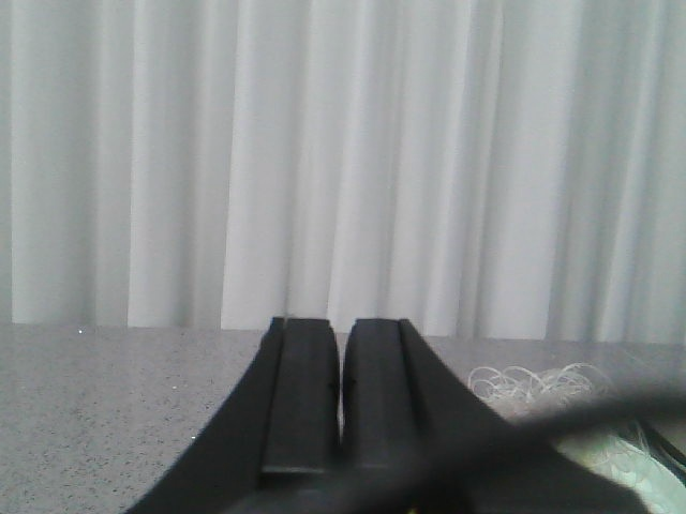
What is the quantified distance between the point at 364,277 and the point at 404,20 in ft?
1.16

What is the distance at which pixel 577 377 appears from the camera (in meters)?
0.64

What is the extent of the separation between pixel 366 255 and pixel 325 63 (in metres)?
0.27

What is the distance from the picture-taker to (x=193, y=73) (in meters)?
0.70

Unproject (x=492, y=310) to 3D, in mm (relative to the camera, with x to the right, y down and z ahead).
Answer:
(222, 115, 787)

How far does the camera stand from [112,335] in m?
0.72

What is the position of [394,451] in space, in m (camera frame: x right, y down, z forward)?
(0.007, 0.032, 0.077)

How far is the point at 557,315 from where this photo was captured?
0.80 meters

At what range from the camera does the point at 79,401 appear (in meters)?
0.53

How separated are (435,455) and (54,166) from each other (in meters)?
0.75

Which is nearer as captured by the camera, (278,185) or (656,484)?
(656,484)

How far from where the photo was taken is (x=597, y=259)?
782mm

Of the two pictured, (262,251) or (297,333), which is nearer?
(297,333)

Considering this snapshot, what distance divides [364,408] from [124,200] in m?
0.70

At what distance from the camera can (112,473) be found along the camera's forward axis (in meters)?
0.42

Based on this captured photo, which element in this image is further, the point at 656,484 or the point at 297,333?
the point at 656,484

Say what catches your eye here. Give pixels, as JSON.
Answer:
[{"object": "blurred dark cable", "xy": [599, 411]}]

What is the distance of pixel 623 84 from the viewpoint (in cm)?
74.2
